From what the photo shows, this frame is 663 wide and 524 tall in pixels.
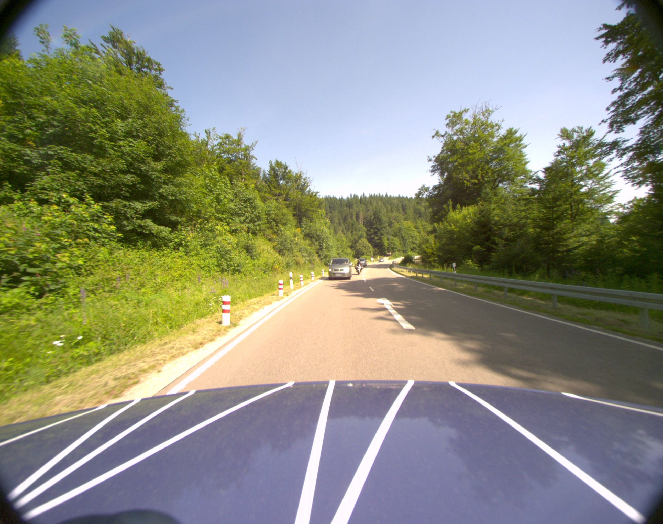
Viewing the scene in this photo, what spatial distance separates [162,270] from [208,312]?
5.49 metres

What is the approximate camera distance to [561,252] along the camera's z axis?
16001mm

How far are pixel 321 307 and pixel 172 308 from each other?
481cm

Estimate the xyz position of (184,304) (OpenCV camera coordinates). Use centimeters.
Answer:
(-512, 138, 804)

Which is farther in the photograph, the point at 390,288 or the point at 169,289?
the point at 390,288

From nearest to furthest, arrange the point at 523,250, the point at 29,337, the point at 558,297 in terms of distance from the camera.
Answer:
1. the point at 29,337
2. the point at 558,297
3. the point at 523,250

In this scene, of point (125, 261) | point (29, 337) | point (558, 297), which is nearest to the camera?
point (29, 337)

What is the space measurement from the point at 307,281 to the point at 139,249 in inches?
481

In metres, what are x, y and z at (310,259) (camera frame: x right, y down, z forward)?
(-3.28, -0.69, 34.35)

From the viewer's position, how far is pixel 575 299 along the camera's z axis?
6.03 metres

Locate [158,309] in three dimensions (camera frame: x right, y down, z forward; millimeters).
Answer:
(-4935, 1284, 6586)

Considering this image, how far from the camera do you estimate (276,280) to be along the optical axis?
52.7 feet

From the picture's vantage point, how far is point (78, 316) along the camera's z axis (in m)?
5.34

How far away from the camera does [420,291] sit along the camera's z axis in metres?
12.3

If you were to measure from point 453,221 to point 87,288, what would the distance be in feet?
94.4

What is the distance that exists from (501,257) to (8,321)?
20.6 m

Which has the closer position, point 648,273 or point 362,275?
point 648,273

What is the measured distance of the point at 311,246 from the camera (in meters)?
39.3

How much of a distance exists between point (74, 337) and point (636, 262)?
21492mm

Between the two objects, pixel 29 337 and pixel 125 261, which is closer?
pixel 29 337

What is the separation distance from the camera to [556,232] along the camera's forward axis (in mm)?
16624

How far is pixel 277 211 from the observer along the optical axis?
31.2m

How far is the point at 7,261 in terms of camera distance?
5.25m
